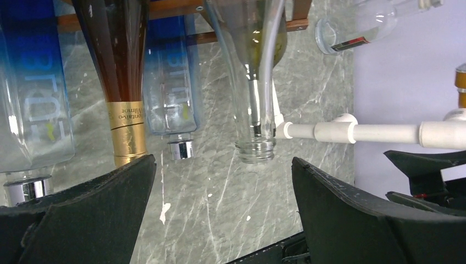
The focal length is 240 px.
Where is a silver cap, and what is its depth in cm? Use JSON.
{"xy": [182, 150], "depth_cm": 29.5}
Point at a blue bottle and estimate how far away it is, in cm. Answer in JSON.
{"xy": [36, 134], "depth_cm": 21.2}
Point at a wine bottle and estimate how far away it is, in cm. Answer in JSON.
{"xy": [112, 18], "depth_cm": 18.4}
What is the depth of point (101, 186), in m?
0.091
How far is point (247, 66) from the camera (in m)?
0.175
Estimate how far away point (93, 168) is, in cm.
31.1
